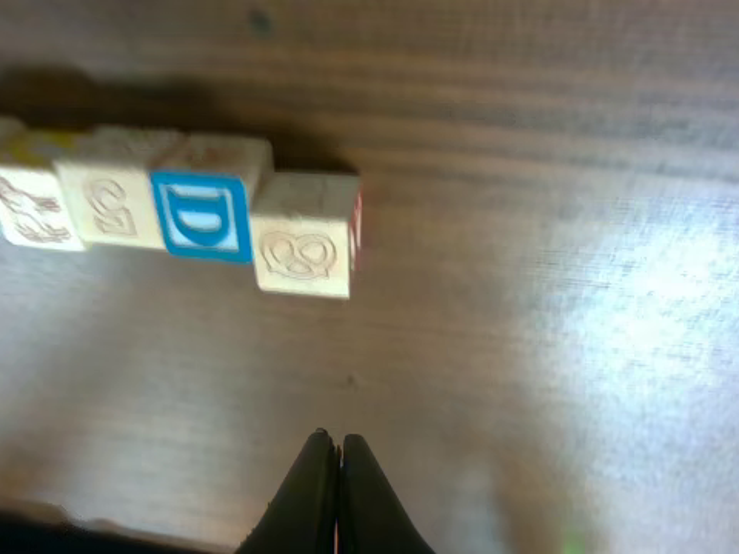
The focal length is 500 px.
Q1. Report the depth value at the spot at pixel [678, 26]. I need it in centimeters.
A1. 13.4 cm

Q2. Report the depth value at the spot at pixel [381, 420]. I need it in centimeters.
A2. 24.3 cm

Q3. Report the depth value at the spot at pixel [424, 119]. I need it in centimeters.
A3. 15.4 cm

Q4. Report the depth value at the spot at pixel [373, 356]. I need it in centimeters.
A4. 21.8 cm

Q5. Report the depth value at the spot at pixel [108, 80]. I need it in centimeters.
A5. 15.7 cm

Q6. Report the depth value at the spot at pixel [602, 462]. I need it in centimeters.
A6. 24.1 cm

